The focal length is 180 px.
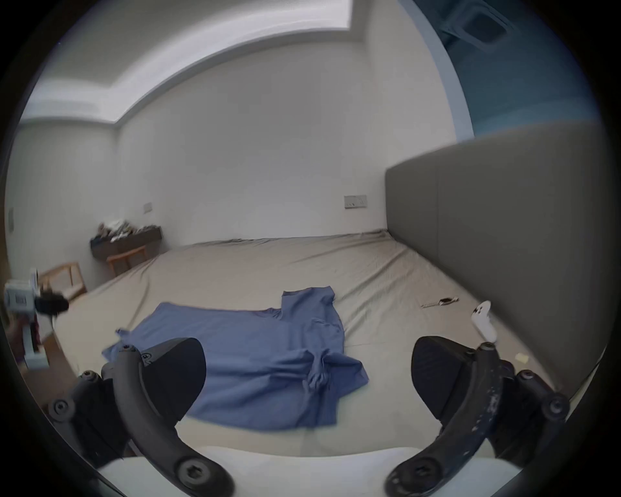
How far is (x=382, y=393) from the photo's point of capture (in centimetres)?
24.2

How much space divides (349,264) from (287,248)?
0.485 metres

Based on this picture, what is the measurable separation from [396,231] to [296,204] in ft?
2.555

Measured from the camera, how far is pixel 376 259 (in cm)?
86.3

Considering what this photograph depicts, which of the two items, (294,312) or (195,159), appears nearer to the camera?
(294,312)

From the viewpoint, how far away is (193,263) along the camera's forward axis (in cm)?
102.3

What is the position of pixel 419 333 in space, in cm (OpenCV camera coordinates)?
(26.5, 20.5, 36.5)

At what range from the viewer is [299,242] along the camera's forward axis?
130.9 cm

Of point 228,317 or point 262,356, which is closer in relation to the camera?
point 262,356

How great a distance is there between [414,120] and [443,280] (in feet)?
4.394

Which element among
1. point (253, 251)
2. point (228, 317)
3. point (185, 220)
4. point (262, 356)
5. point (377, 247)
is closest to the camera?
point (262, 356)

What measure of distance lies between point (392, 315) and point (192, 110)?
2.175 meters

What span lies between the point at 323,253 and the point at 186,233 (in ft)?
4.664

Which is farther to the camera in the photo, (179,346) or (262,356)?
(262,356)

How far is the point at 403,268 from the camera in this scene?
0.726 metres

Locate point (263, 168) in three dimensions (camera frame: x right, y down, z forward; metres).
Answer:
(-0.379, -0.643, 1.350)

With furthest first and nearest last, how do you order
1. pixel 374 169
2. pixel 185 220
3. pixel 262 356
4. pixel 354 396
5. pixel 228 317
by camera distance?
pixel 185 220 > pixel 374 169 > pixel 228 317 > pixel 262 356 > pixel 354 396

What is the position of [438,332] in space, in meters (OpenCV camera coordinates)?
(0.314, 0.205, 0.350)

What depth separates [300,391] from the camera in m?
0.263

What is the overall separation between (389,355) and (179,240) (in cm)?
200.4

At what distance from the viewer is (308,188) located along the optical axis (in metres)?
1.376

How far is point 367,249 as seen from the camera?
1025 millimetres

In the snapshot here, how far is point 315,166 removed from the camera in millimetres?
1323
